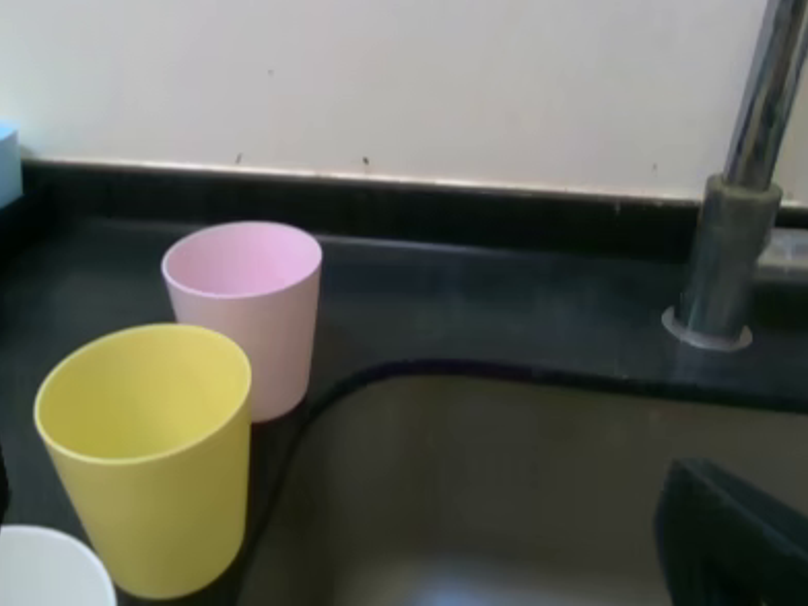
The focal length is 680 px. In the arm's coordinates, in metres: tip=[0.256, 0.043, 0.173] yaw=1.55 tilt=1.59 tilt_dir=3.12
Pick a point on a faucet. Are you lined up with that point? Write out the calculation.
Faucet: pixel (765, 110)
Spot straight below the gripper: below the picture
Offset right in the picture ≈ 0.209 m
Offset up in the picture ≈ 0.257 m
Picture right, in the arm's axes = (cos(yaw), sin(yaw)) = (cos(1.55), sin(1.55)) = (0.021, 1.000)
Picture up, in the arm's axes = (-sin(yaw), cos(yaw)) = (-1.000, 0.021)
Move = offset right · picture right + offset up · picture up = 0.209 · (0.021, 1.000) + 0.257 · (-1.000, 0.021) = (-0.253, 0.214) m
Goal = tip + move = (0.256, 0.043) + (-0.253, 0.214) = (0.003, 0.257) m
Distance to move = √((-0.253)² + 0.214²) = 0.331 m
Lined up (within 0.02 m)? 0.331 ≥ 0.02, so no
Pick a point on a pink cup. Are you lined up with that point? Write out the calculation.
Pink cup: pixel (246, 310)
Spot straight below the gripper: below the picture
Offset right in the picture ≈ -0.046 m
Offset up in the picture ≈ 0.184 m
Picture right, in the arm's axes = (cos(yaw), sin(yaw)) = (cos(1.55), sin(1.55)) = (0.021, 1.000)
Picture up, in the arm's axes = (-sin(yaw), cos(yaw)) = (-1.000, 0.021)
Move = offset right · picture right + offset up · picture up = -0.046 · (0.021, 1.000) + 0.184 · (-1.000, 0.021) = (-0.185, -0.042) m
Goal = tip + move = (0.256, 0.043) + (-0.185, -0.042) = (0.071, 0.001) m
Distance to move = √((-0.185)² + (-0.042)²) = 0.190 m
Lined up (within 0.02 m)? 0.190 ≥ 0.02, so no
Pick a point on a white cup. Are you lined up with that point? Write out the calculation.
White cup: pixel (46, 571)
Spot straight below the gripper: below the picture
Offset right in the picture ≈ -0.120 m
Offset up in the picture ≈ 0.101 m
Picture right, in the arm's axes = (cos(yaw), sin(yaw)) = (cos(1.55), sin(1.55)) = (0.021, 1.000)
Picture up, in the arm's axes = (-sin(yaw), cos(yaw)) = (-1.000, 0.021)
Move = offset right · picture right + offset up · picture up = -0.120 · (0.021, 1.000) + 0.101 · (-1.000, 0.021) = (-0.104, -0.118) m
Goal = tip + move = (0.256, 0.043) + (-0.104, -0.118) = (0.152, -0.075) m
Distance to move = √((-0.104)² + (-0.118)²) = 0.157 m
Lined up (within 0.02 m)? 0.157 ≥ 0.02, so no
